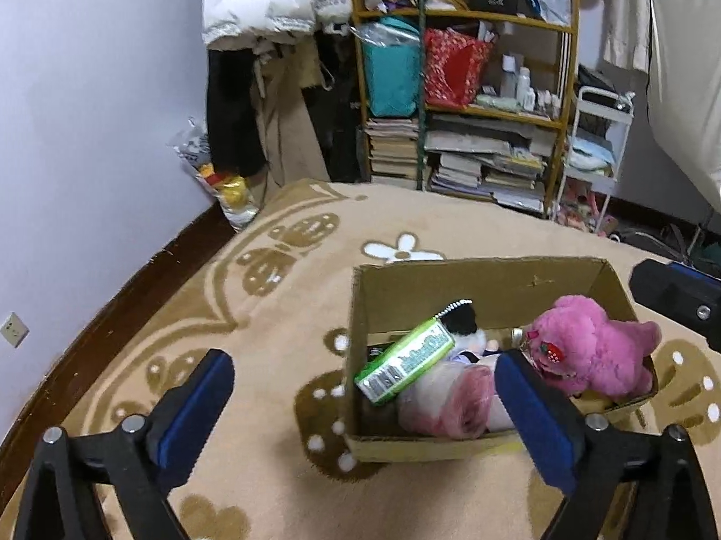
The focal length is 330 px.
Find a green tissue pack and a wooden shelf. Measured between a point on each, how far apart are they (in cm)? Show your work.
Green tissue pack: pixel (404, 365), depth ≈ 23.8 cm
Wooden shelf: pixel (471, 16), depth ≈ 73.9 cm
Offset across the image ≈ 83.8 cm
Depth offset = 73.9 - 23.8 = 50.1 cm
Straight-line distance = sqrt(offset across the image^2 + depth offset^2) = sqrt(83.8^2 + 50.1^2) = 97.6 cm
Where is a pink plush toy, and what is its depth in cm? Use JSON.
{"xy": [590, 349], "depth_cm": 18.1}
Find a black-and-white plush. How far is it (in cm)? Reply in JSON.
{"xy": [463, 322], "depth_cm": 28.7}
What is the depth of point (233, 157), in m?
1.000
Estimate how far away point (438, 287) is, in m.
0.287
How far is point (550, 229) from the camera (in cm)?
47.5
